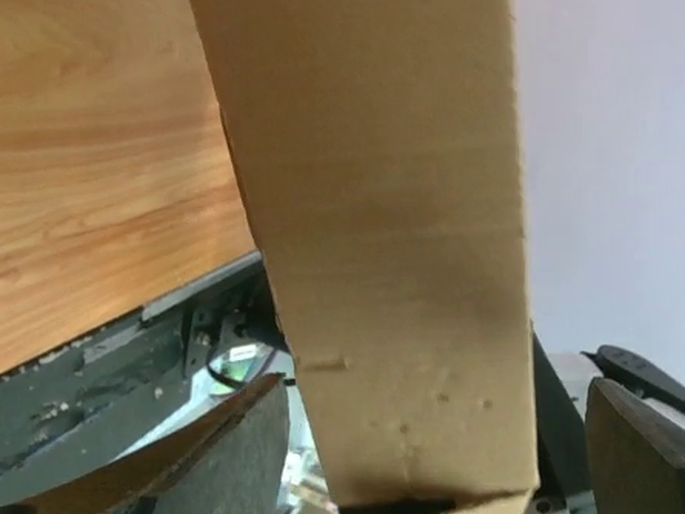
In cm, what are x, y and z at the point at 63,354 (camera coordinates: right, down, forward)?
(-16.0, 5.8, 41.1)

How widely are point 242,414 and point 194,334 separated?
438mm

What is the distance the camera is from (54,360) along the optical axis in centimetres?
40.6

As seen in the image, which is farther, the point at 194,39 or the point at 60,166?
the point at 194,39

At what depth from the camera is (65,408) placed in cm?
43.1

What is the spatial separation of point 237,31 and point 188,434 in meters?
0.06

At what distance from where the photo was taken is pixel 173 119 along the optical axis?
0.43 m

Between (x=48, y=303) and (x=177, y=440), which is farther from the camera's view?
(x=48, y=303)

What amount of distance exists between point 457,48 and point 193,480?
76 mm

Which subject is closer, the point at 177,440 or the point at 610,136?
the point at 177,440

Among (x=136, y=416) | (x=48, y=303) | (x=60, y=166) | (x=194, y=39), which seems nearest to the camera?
(x=60, y=166)

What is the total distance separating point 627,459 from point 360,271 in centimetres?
6.1

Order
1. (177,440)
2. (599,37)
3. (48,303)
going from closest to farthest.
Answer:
(177,440) → (48,303) → (599,37)

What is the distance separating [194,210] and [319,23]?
1.302 ft

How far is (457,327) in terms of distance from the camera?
0.456 feet

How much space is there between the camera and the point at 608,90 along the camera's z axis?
729 mm

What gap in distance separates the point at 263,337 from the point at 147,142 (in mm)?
243

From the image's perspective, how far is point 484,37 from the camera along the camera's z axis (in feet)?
0.34

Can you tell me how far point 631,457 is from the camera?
0.10 m

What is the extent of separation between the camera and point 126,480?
0.273 ft

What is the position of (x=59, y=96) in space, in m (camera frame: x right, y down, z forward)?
(-0.133, -0.076, 0.342)

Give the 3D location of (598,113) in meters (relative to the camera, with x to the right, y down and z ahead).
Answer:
(0.294, -0.166, 0.740)

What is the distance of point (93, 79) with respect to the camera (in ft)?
1.17
